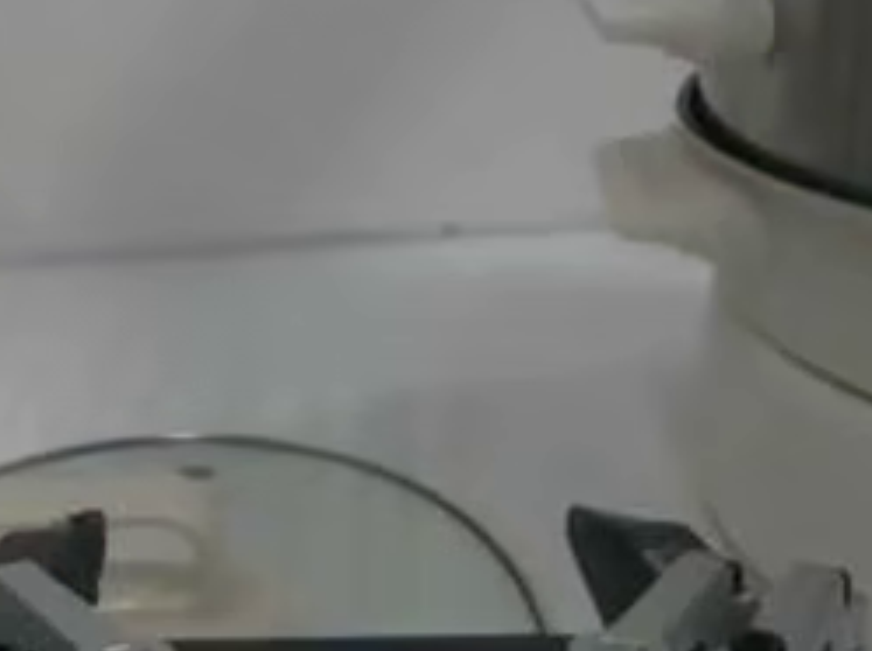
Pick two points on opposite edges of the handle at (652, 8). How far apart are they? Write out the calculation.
Actual size: about 5.1 cm
Opposite edges: (583, 8), (772, 8)
Apparent size = 772 - 583 = 189 px
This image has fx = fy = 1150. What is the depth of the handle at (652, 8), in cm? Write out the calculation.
Depth = focal length * actual size / apparent size = 1150 * 5.1 / 189 = 31.0 cm
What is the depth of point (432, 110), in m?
0.678
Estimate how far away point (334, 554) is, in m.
0.415
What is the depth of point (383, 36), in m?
0.665
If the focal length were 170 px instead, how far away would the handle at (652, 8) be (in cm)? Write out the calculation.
Depth = focal length * actual size / apparent size = 170 * 5.1 / 189 = 4.6 cm
